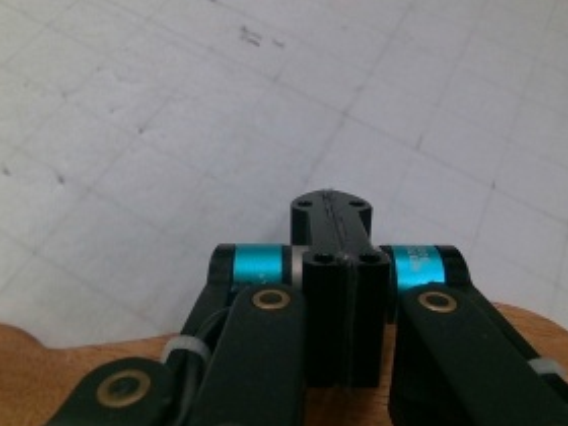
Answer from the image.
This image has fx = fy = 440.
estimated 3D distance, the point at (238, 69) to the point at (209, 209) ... 5 centimetres
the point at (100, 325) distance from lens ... 10 centimetres
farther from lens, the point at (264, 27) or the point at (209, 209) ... The point at (264, 27)
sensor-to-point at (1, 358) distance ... 8 centimetres
